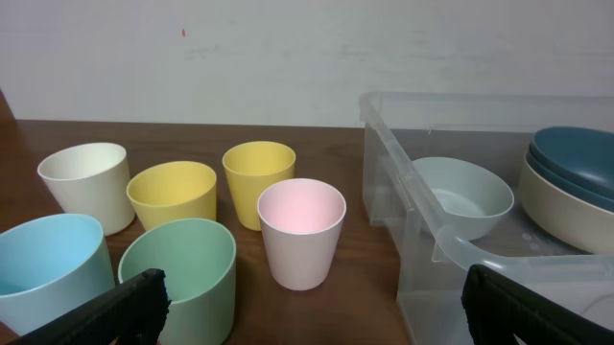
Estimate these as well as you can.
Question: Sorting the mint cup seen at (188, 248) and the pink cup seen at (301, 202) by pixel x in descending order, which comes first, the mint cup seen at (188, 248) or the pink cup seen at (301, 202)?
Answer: the pink cup

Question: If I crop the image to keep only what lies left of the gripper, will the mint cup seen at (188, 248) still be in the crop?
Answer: yes

